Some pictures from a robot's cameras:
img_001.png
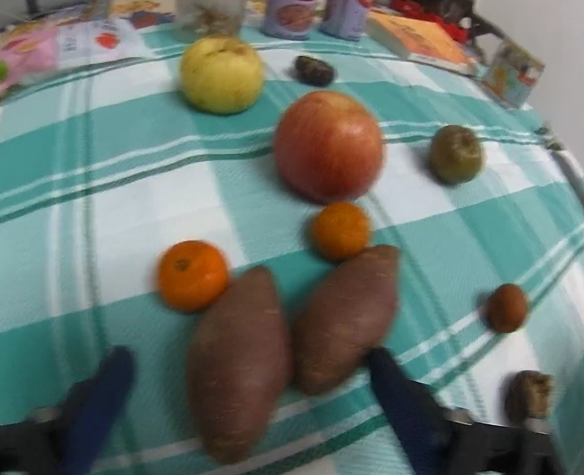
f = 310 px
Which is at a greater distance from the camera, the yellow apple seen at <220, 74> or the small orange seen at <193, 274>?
the yellow apple
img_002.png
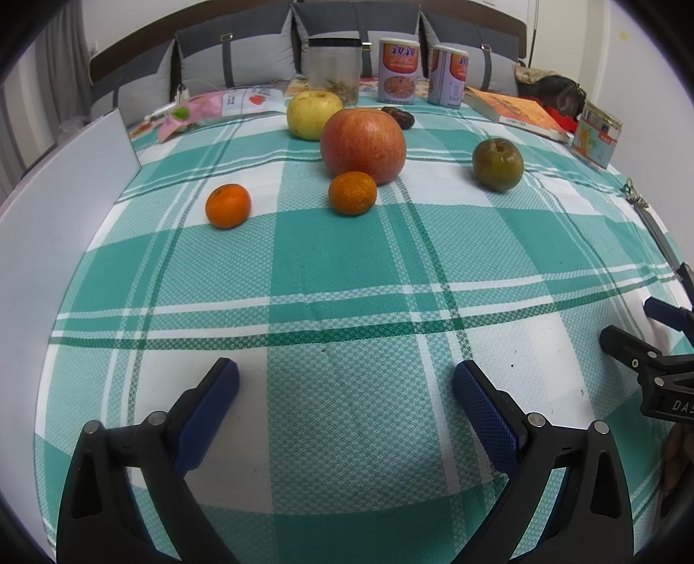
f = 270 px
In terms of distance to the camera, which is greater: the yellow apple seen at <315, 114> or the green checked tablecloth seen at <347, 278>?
the yellow apple
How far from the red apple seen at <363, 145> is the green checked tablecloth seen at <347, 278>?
9.5 centimeters
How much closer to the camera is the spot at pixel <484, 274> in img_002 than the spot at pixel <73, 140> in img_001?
4.0 centimeters
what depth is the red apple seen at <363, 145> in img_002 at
16.5 centimeters
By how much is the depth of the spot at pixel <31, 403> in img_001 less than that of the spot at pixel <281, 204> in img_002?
9.4 centimeters
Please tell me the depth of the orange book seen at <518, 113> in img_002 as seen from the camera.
35.1 centimeters
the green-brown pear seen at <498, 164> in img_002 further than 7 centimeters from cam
yes
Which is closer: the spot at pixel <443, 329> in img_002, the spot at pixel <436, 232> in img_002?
the spot at pixel <443, 329> in img_002
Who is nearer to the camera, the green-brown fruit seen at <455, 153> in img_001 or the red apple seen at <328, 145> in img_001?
the red apple
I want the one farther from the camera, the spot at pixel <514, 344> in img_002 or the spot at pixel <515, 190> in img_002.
the spot at pixel <515, 190> in img_002
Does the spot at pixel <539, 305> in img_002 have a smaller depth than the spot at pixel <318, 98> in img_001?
yes
